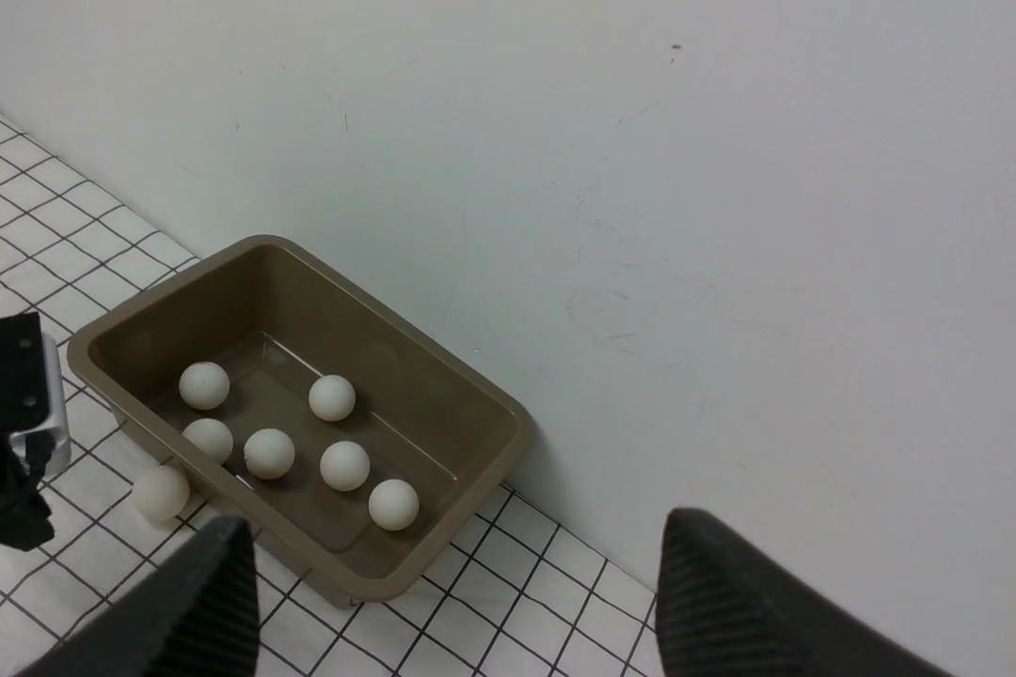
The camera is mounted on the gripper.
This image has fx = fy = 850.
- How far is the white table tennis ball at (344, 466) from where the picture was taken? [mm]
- Roughly 671 millimeters from the viewpoint.
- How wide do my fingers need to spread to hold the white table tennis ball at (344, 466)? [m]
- Probably around 0.040 meters.
